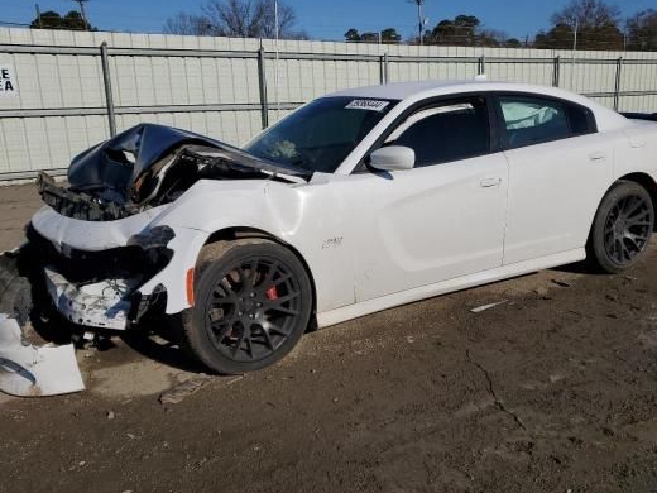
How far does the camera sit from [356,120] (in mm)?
4492

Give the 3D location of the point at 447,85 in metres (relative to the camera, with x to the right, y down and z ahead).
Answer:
(0.87, -1.17, 4.65)

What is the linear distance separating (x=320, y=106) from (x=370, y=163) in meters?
1.16

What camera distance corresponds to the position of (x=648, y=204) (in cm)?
543

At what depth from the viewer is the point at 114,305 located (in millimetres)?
3512

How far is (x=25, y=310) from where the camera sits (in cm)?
402

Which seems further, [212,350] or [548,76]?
[548,76]

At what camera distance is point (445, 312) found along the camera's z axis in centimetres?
479

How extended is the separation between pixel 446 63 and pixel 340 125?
13536 mm

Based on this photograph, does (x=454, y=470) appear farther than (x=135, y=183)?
No

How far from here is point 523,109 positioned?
193 inches

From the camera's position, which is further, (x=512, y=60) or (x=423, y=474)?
(x=512, y=60)

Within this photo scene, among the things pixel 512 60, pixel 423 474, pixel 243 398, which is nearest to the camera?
pixel 423 474

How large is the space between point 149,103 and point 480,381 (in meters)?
11.0

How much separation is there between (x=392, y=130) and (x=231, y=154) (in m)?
1.11

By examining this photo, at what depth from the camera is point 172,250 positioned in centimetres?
343

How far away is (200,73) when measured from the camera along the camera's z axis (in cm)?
1350

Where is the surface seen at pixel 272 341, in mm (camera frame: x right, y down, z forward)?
(-339, 576, 3878)

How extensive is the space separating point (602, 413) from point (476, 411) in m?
0.63

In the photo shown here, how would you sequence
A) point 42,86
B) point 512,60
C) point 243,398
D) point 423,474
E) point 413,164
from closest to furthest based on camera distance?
point 423,474, point 243,398, point 413,164, point 42,86, point 512,60

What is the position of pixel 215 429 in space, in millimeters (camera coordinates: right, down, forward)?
(-565, 913, 3216)

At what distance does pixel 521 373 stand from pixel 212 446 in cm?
182

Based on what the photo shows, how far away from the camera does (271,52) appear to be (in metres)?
14.2
